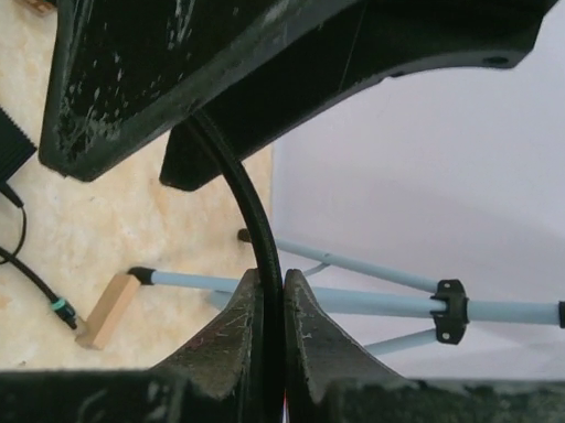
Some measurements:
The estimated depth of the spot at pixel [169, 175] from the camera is 15.8 centimeters.
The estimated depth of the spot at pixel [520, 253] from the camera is 62.2 centimeters.
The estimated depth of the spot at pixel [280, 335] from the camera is 11.5 centimeters.
